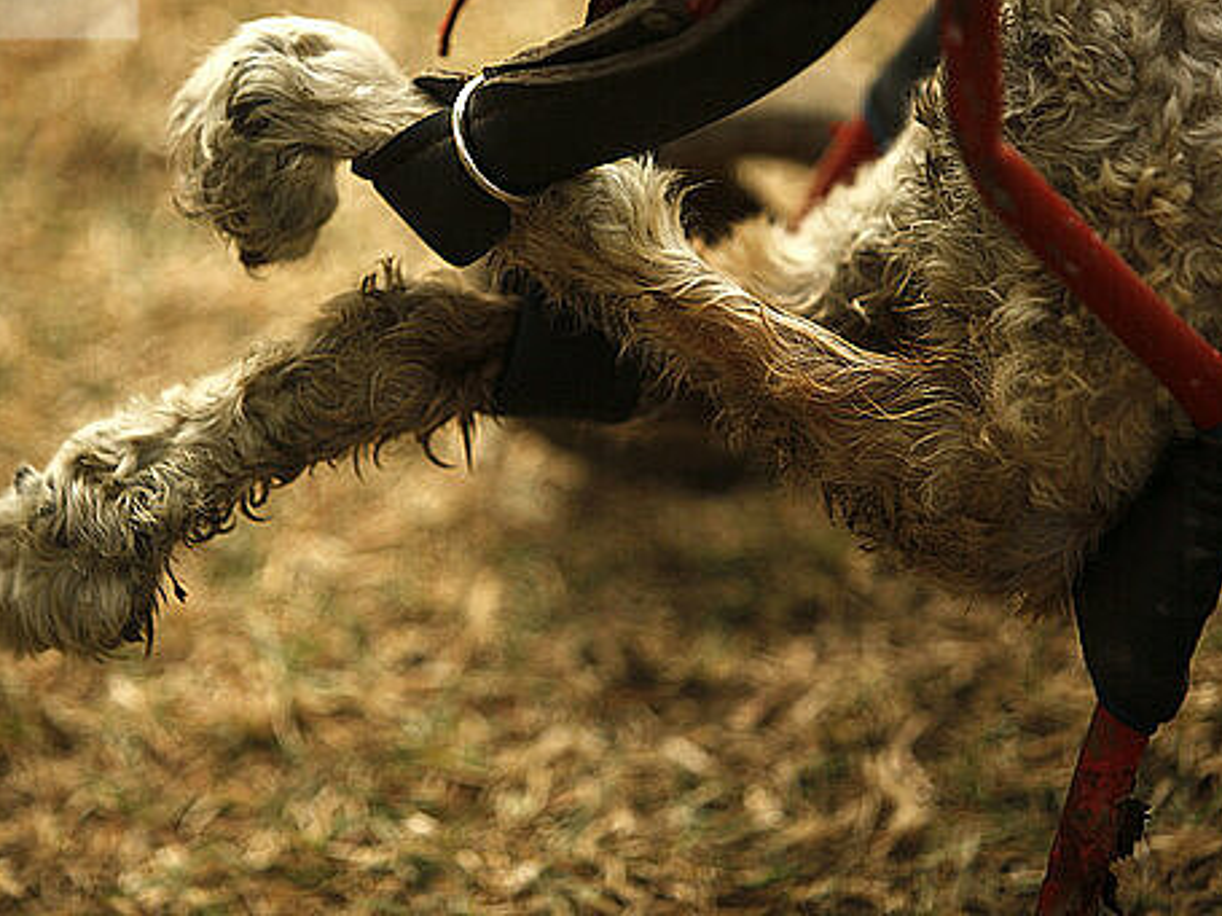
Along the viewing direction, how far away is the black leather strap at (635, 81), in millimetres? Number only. 520
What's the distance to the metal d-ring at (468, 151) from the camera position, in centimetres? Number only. 55.4
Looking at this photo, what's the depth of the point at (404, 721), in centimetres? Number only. 79.7
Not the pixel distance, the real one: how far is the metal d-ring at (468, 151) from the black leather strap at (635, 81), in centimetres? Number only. 5.5
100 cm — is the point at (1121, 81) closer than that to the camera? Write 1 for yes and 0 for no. 1
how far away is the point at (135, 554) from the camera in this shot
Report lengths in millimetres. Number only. 603
